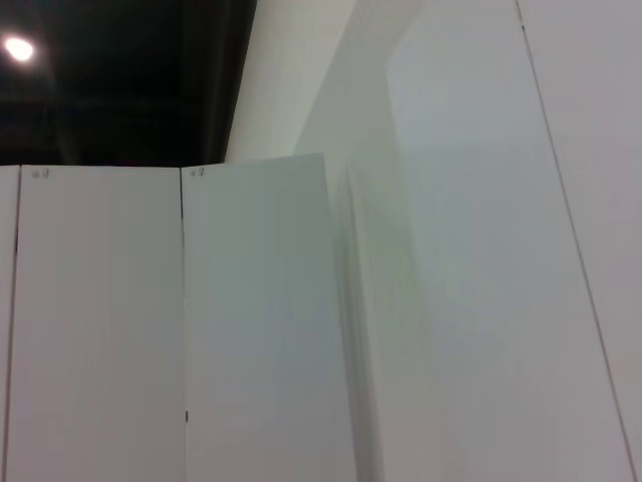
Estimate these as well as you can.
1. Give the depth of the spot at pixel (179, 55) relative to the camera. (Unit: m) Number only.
4.234
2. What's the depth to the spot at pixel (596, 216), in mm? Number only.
588
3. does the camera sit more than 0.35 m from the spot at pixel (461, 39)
yes
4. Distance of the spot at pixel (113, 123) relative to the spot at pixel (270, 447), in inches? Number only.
154.2
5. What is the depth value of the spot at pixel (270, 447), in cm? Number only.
124.0
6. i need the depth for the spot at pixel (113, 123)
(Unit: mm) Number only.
4612
